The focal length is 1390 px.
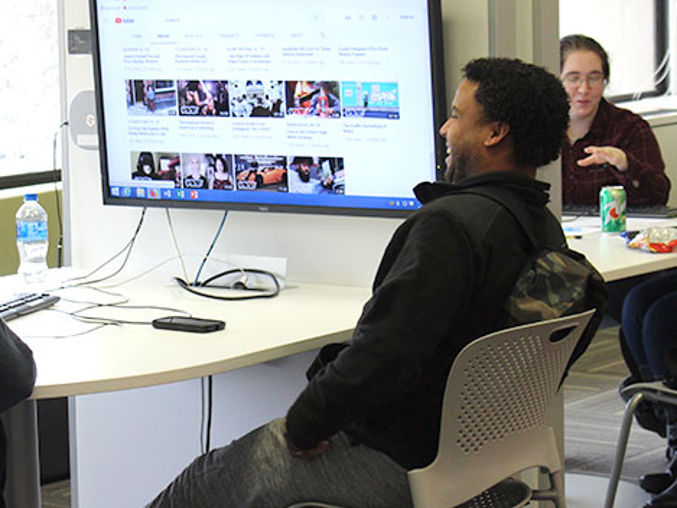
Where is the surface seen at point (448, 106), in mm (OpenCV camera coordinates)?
(207, -281, 2663)

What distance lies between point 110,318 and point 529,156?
0.87 metres

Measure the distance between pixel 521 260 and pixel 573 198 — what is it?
211cm

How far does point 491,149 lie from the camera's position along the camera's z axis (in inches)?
88.2

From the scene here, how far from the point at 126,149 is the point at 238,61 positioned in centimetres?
36

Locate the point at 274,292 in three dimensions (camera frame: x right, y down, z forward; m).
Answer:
(-0.13, 0.08, 2.86)

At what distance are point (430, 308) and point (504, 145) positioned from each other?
1.17 feet

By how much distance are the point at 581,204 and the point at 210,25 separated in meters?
1.73

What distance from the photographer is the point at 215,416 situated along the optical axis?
3.09 meters

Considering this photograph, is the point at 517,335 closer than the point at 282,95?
Yes

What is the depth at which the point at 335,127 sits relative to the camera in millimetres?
2721

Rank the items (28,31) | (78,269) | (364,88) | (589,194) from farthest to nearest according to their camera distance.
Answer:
(28,31), (589,194), (78,269), (364,88)

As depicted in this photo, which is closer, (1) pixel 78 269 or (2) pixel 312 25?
(2) pixel 312 25

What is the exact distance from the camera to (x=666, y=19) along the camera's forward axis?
728 cm

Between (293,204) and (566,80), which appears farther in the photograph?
(566,80)

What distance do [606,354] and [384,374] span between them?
3.54 m

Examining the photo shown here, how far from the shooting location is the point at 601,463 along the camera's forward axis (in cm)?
399

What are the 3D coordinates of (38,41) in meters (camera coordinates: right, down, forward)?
(-1.11, -0.79, 5.10)

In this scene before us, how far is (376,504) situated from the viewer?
2.13 metres

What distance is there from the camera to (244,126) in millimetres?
2816

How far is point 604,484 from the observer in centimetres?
374

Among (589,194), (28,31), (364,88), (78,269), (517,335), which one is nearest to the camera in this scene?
(517,335)

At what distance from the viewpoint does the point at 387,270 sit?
2.14m
